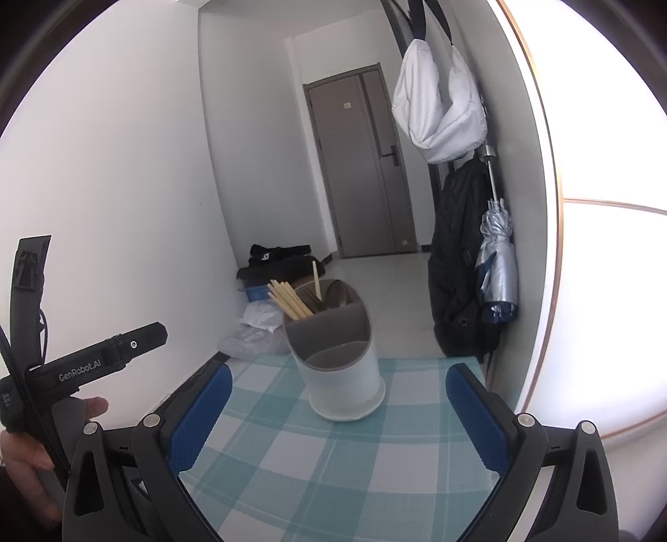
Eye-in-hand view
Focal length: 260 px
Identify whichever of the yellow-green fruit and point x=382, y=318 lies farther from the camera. not in the image
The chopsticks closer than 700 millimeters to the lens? yes
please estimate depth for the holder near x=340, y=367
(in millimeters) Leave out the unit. 284
